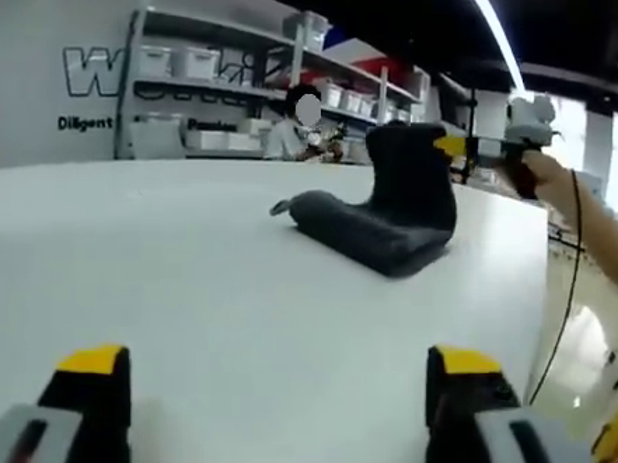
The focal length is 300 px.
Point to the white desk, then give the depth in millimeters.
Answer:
[171, 286], 238 millimeters

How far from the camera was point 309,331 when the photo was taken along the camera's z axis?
212 millimetres

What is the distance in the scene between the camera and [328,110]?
3383mm

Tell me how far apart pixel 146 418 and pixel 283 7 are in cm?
416.7

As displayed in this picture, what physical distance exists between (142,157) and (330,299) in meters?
1.459

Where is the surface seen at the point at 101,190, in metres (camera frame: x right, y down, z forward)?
(-0.443, -0.084, 0.516)

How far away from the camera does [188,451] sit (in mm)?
101

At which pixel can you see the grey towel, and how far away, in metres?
(390, 208), 0.449 metres

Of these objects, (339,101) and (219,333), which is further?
(339,101)

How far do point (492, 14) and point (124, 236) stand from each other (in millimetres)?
4017

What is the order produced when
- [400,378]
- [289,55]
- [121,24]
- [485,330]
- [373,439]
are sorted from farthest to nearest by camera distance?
1. [289,55]
2. [121,24]
3. [485,330]
4. [400,378]
5. [373,439]

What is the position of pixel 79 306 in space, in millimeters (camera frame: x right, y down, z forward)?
(-180, 62, 176)

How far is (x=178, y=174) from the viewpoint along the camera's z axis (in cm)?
79.5

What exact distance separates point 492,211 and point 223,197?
2.911 ft

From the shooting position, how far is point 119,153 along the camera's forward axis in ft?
7.478

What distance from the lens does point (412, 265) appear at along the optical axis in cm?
35.2

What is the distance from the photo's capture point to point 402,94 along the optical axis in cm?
448.5

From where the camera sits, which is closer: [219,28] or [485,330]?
[485,330]

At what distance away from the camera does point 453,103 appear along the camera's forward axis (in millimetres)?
1998
